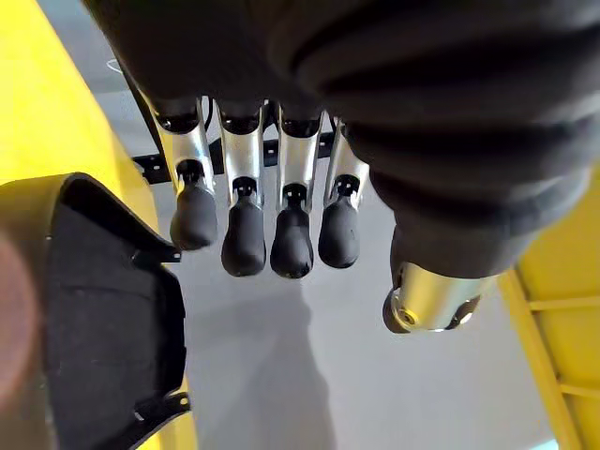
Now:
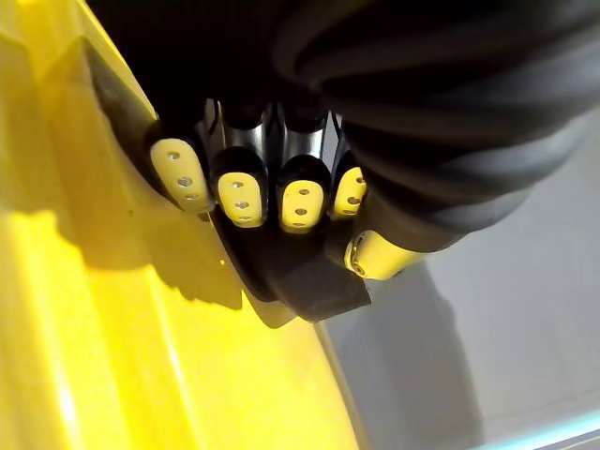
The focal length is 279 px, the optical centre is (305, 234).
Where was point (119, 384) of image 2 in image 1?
out of view
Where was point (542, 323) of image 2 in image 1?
[397, 411]
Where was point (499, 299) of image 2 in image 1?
[363, 384]
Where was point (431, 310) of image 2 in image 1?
[301, 395]
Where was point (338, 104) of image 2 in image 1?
on the gripper
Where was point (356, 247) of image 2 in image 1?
on the gripper
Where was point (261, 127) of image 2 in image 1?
moved
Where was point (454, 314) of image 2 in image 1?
[321, 399]
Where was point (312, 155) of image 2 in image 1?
moved
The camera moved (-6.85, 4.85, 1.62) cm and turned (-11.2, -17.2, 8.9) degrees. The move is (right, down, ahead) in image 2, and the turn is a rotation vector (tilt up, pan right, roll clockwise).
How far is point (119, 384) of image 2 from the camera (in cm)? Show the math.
Match in image 1: out of view, so can't triangulate
Estimated depth ≈ 5.3 cm
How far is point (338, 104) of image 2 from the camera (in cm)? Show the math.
Match in image 1: it moves with the camera, so can't triangulate
Estimated depth ≈ 5.7 cm
